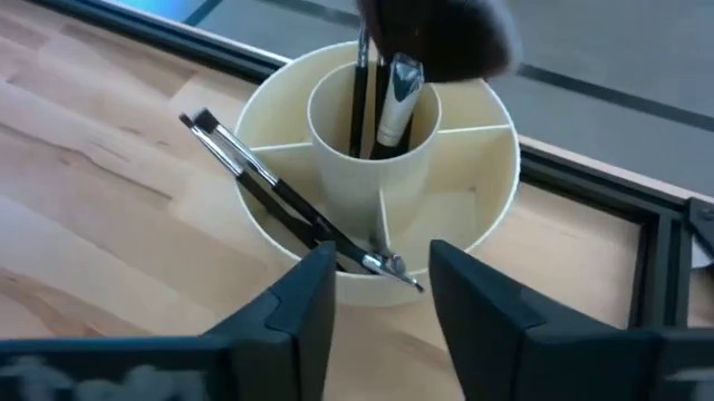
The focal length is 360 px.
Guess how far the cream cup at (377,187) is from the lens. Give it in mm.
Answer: about 170 mm
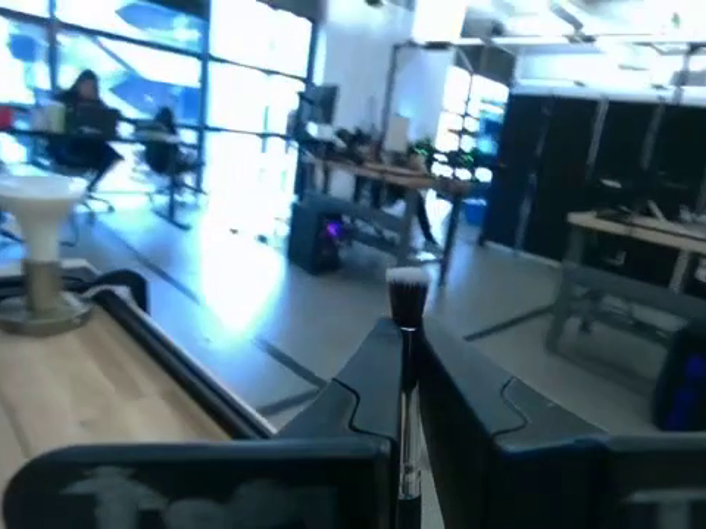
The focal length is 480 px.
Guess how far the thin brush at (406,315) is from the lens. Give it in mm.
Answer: about 103 mm
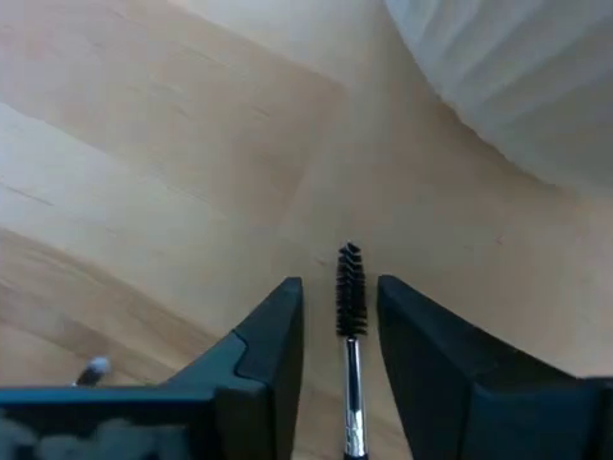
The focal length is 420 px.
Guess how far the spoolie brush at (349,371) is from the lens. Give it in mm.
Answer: about 107 mm
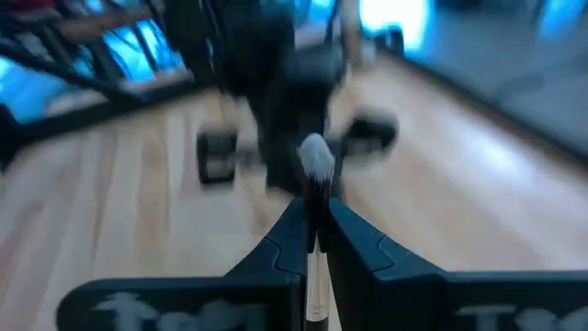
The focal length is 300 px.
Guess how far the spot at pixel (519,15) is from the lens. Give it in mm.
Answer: about 2731 mm
